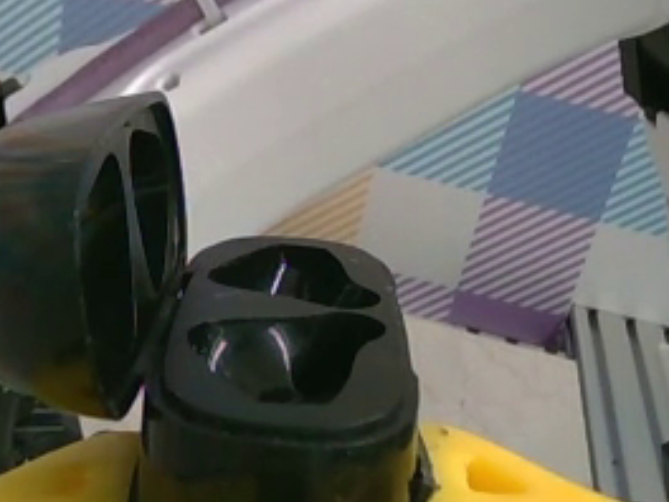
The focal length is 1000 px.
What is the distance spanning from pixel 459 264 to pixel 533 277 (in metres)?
0.06

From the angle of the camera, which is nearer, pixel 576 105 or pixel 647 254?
pixel 576 105

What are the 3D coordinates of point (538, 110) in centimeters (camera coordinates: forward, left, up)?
(73.7, -14.9, 10.4)

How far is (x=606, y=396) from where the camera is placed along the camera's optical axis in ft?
2.36

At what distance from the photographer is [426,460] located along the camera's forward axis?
8.2 cm

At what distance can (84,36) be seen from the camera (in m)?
0.76

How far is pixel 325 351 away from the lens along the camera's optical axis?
0.08 metres

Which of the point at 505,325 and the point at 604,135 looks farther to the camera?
the point at 505,325

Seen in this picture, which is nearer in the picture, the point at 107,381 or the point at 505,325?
the point at 107,381

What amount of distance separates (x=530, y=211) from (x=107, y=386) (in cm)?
72.9

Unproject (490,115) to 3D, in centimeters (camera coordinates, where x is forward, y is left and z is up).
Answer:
(74.4, -11.5, 10.2)

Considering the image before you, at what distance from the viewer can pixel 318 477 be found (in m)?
0.07

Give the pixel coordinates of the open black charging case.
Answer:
[277,384]

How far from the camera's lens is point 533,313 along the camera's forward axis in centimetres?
82.1

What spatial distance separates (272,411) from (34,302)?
1.7 cm

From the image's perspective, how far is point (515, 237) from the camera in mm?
791

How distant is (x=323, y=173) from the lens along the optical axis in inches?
9.98

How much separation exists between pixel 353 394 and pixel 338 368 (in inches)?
0.48
